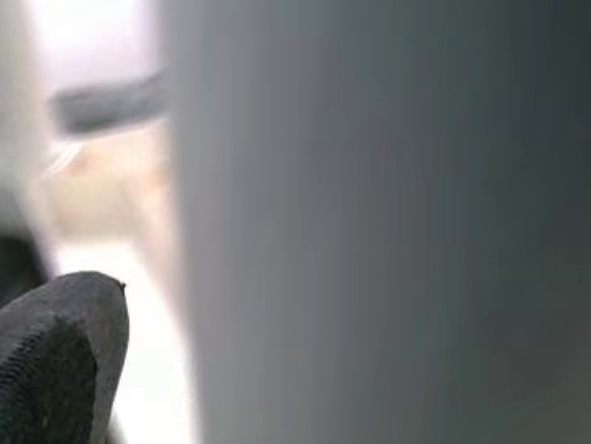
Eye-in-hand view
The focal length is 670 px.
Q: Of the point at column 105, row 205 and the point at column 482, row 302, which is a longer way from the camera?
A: point at column 105, row 205
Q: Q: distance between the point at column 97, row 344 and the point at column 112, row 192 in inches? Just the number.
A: 11.6
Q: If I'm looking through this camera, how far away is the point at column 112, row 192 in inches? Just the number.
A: 14.4
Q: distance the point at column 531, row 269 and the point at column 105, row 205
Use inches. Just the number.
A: 12.3
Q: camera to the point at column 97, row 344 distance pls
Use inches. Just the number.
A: 3.2
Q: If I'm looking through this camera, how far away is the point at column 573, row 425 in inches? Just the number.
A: 2.6
